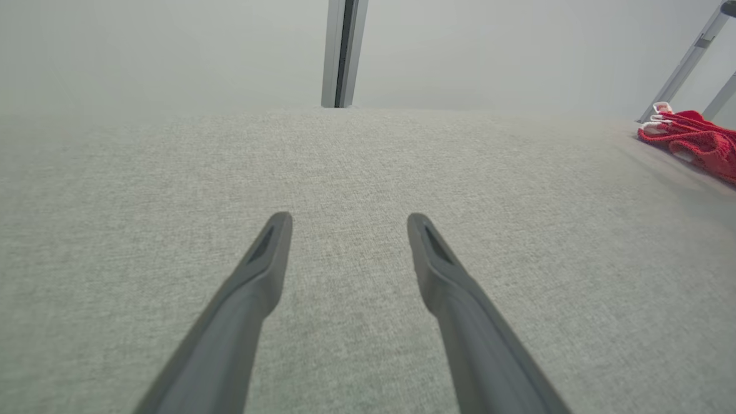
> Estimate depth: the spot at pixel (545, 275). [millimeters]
171 mm
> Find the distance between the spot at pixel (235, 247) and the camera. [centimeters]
15.2 cm
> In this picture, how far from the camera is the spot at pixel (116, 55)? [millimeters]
453 mm
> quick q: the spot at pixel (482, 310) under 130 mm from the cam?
yep
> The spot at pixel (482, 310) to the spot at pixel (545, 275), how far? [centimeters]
12.5 cm
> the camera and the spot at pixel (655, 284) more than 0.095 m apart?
yep
